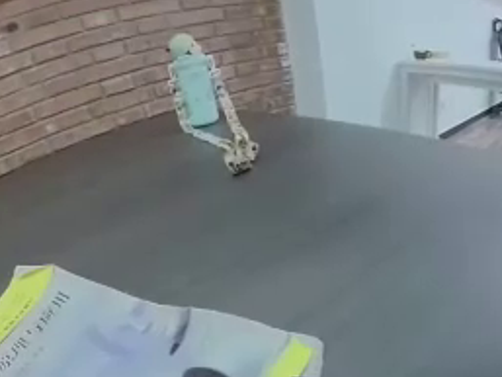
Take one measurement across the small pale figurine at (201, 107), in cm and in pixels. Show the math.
True span ≈ 14.9 cm
Endpoints: (178, 119), (227, 95)
Span in the image = √((227 − 178)² + (119 − 95)²) = 55 px
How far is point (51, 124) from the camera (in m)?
0.943
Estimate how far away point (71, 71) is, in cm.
91.0
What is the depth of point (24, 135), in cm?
90.1
